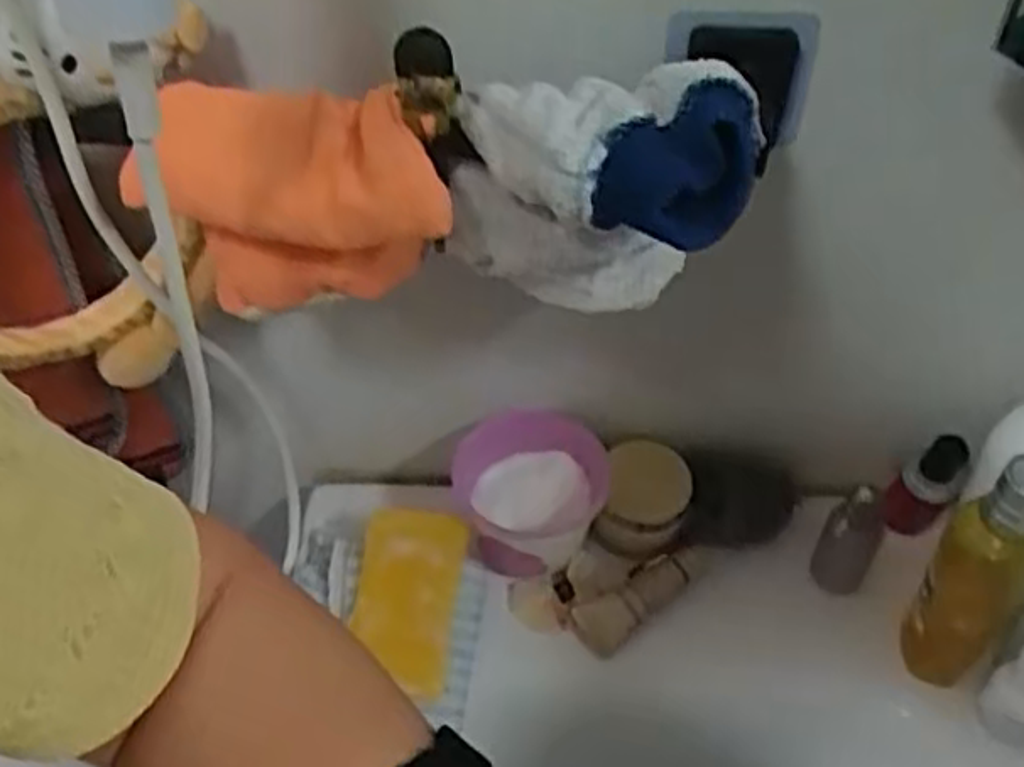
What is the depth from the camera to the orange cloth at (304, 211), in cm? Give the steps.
Edge pixels: (167, 193), (450, 195)
Real size across the view: about 11.7 cm
Size in the image = sqrt((450 - 167)^2 + (195 - 193)^2) = 283 px
Focal length: about 1040 px
Distance = focal length * real size / size in the image = 1040 * 11.7 / 283 = 43.0 cm
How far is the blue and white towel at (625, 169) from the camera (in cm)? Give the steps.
Edge pixels: (449, 179), (757, 179)
Real size across the view: about 12.3 cm
Size in the image = 757 - 449 = 308 px
Distance = focal length * real size / size in the image = 1040 * 12.3 / 308 = 41.5 cm
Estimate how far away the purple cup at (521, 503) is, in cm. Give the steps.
Edge pixels: (527, 409), (527, 577)
Real size across the view: about 9.8 cm
Size in the image = 577 - 409 = 168 px
Distance = focal length * real size / size in the image = 1040 * 9.8 / 168 = 60.7 cm
